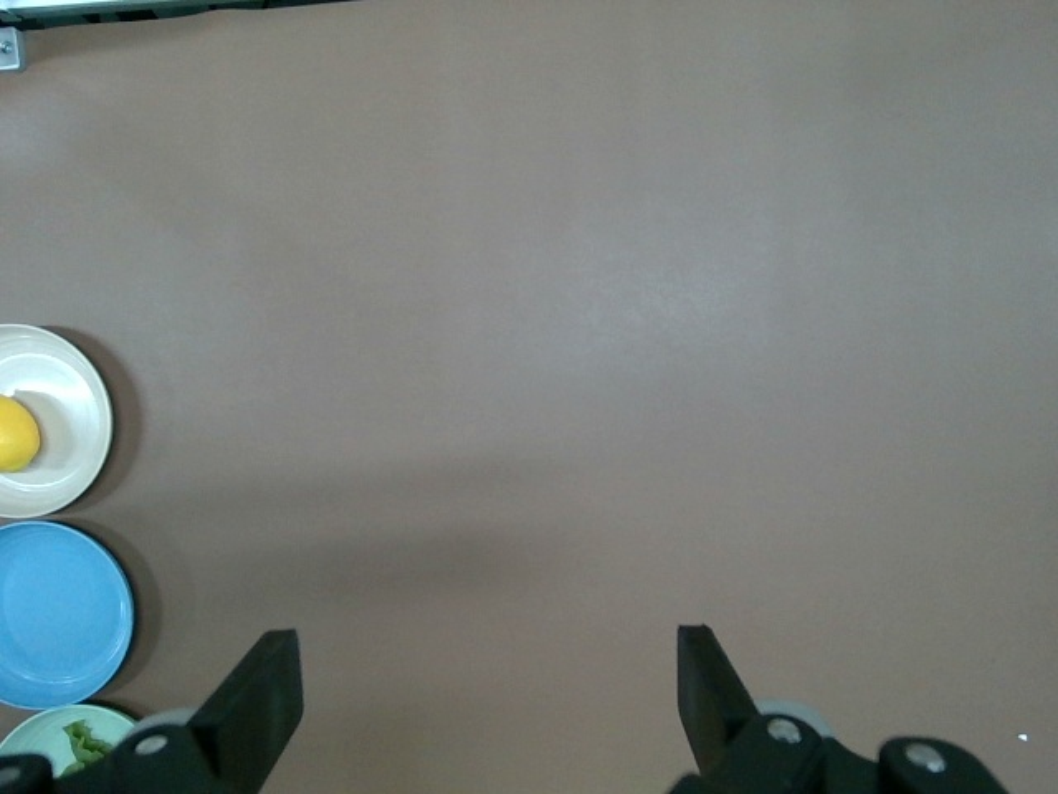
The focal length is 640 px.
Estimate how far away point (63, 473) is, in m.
0.657
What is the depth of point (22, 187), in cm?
65.4
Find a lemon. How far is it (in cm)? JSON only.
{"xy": [14, 434], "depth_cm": 61.7}
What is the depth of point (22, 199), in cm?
65.4
